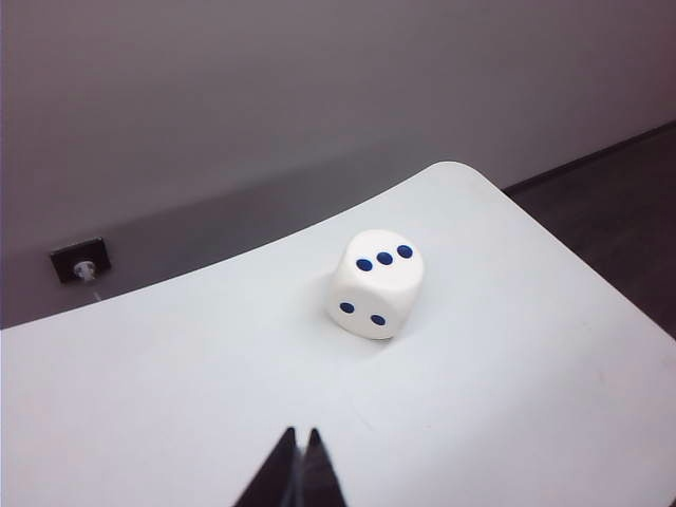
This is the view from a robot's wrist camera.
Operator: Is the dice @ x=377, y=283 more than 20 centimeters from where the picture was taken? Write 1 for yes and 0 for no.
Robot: 1
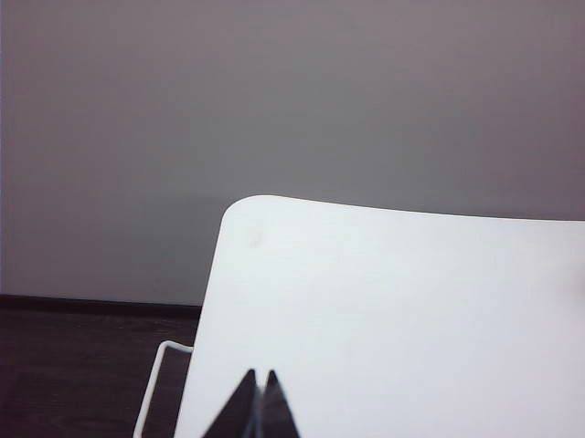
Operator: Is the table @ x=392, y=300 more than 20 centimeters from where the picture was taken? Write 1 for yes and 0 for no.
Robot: 1
